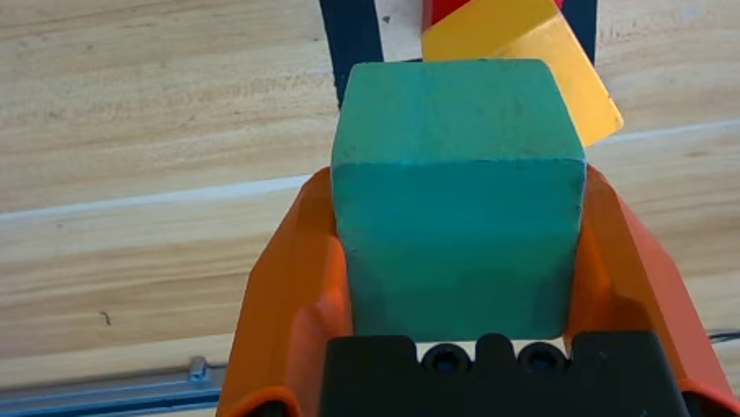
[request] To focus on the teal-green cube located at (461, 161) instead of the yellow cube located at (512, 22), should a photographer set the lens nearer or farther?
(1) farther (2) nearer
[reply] (2) nearer
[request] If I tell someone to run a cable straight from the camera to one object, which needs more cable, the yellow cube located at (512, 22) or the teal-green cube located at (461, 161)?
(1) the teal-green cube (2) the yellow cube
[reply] (2) the yellow cube
